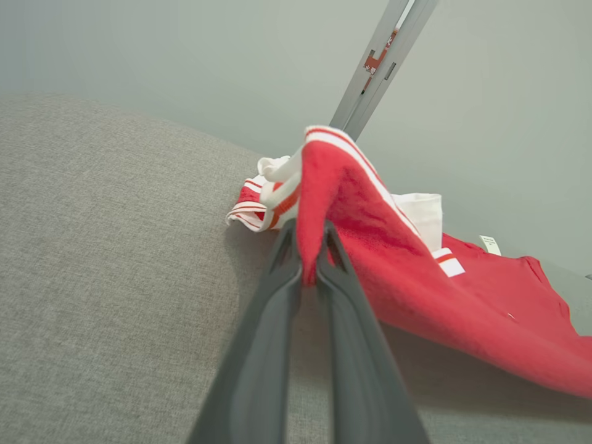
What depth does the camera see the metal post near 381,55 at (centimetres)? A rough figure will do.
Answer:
56 centimetres
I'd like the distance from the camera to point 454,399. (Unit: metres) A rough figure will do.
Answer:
0.22 metres
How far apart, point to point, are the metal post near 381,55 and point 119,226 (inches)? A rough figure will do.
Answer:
22 inches
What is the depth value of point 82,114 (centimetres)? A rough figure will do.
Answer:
31 centimetres
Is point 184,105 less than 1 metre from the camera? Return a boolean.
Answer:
true
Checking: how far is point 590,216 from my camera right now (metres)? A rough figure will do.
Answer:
0.79 metres
